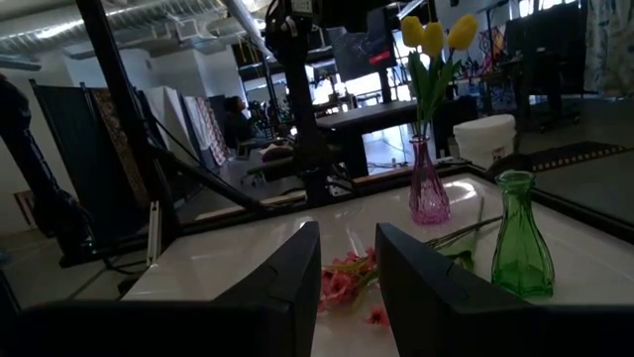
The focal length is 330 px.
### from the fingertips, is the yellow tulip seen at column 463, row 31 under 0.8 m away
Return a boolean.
true

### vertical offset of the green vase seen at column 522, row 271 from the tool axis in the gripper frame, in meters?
0.154 m down

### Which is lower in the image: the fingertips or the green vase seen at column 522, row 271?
the green vase seen at column 522, row 271

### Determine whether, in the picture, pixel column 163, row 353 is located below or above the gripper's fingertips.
below

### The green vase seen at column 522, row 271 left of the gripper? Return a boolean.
false

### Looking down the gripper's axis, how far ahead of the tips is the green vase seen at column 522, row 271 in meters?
approx. 0.190 m

